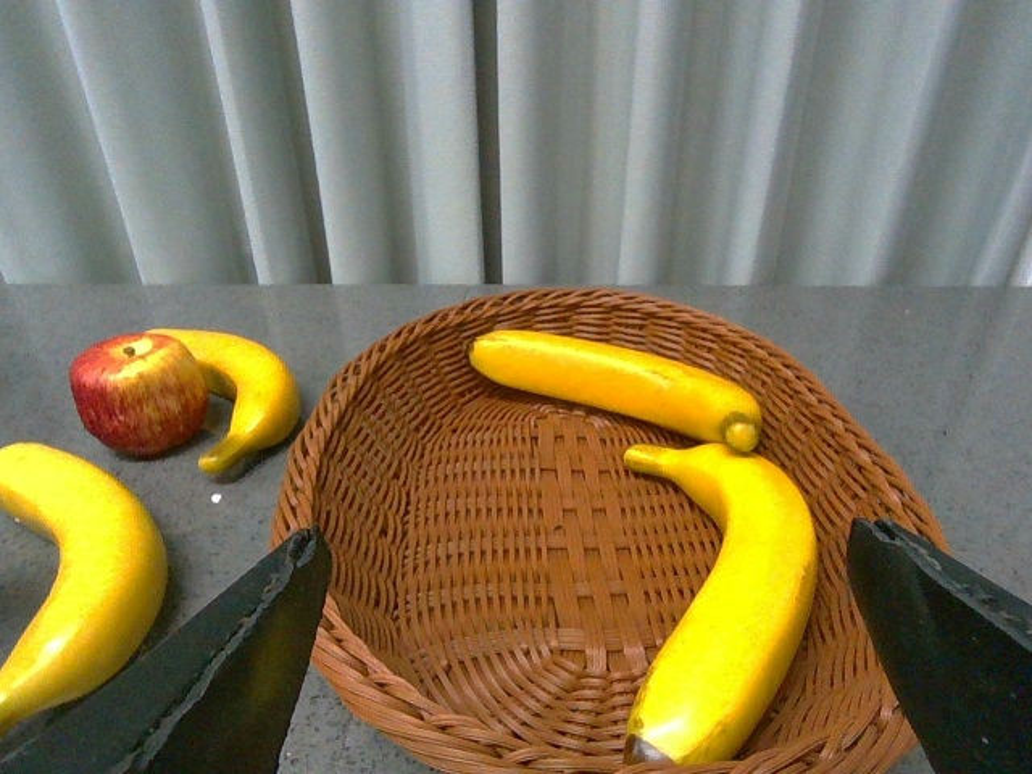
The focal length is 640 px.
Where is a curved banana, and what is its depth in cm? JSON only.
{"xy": [99, 613], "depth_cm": 24.6}
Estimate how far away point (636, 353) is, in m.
0.387
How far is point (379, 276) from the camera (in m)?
0.669
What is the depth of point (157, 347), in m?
0.384
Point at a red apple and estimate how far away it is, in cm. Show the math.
Pixel: (137, 382)
Edge pixels: (121, 336), (160, 454)
Span in the image = sqrt((160 - 121)^2 + (454 - 336)^2) = 124 px
Actual span: about 7.5 cm
Depth = focal length * actual span / span in the image = 640 * 7.5 / 124 = 38.7 cm
